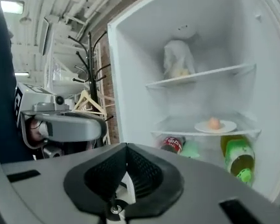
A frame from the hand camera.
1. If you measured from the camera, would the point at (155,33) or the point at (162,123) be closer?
The point at (155,33)
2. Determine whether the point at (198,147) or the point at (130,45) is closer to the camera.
The point at (130,45)
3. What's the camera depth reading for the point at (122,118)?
Approximately 31.7 centimeters
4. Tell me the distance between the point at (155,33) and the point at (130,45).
Approximately 12.0 centimeters
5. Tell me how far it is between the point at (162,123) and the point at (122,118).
Approximately 29.5 centimeters
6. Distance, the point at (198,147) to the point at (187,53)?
Approximately 53.1 centimeters
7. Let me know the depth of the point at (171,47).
Approximately 36.4 centimeters
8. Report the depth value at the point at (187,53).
Approximately 36.4 centimeters
